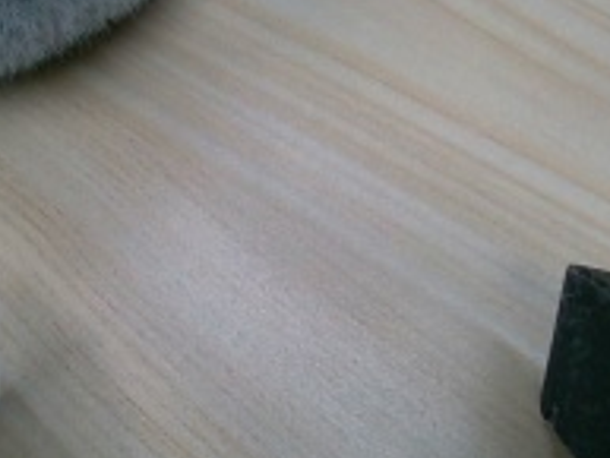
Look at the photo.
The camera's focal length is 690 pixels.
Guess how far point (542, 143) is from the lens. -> 13.3 centimeters.
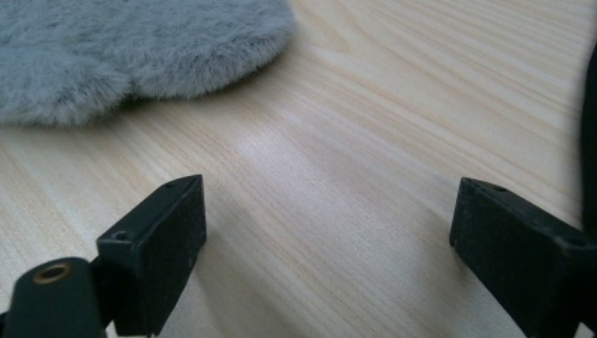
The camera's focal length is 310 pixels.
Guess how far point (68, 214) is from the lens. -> 10.7 centimeters.
